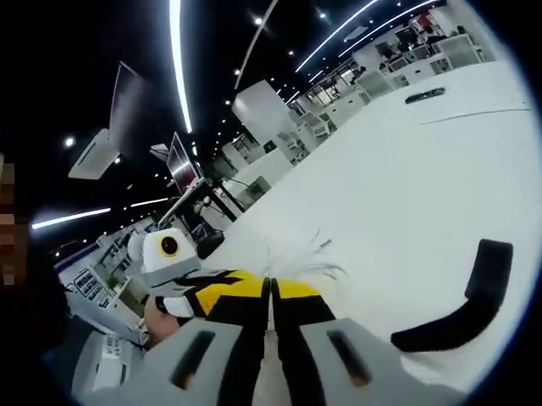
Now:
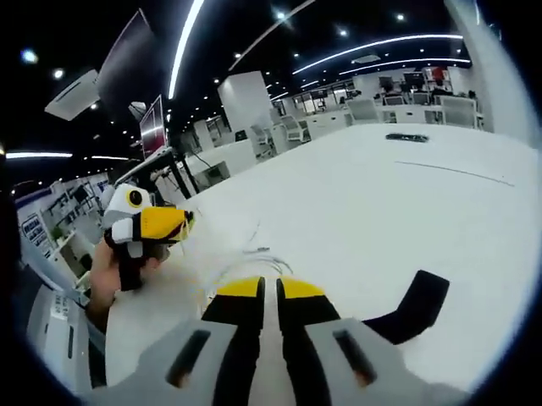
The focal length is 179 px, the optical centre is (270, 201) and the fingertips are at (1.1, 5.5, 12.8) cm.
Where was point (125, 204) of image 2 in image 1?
[159, 255]
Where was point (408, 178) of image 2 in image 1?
[441, 138]
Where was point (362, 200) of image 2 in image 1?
[402, 176]
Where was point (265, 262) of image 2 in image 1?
[318, 270]
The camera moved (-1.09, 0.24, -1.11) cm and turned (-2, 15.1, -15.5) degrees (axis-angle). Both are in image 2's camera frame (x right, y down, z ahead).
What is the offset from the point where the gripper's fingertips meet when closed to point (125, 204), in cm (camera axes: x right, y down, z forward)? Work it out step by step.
In image 1: (159, 255)
Lens distortion: too large to triangulate
Depth ≈ 18.2 cm
Right of the camera ≈ -19.3 cm
Down from the camera ≈ 0.4 cm
From the fingertips = (right, down, depth) − fingertips = (-19.3, 0.4, 18.2) − (1.1, 5.5, 12.8) = (-20.4, -5.1, 5.4) cm
Between the fingers? no
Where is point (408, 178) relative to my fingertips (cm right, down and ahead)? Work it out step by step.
In image 1: (441, 138)
Lens distortion: too large to triangulate
Depth ≈ 22.8 cm
Right of the camera ≈ 22.7 cm
Down from the camera ≈ -3.7 cm
From the fingertips = (right, down, depth) − fingertips = (22.7, -3.7, 22.8) − (1.1, 5.5, 12.8) = (21.6, -9.2, 10.0) cm
Between the fingers? no
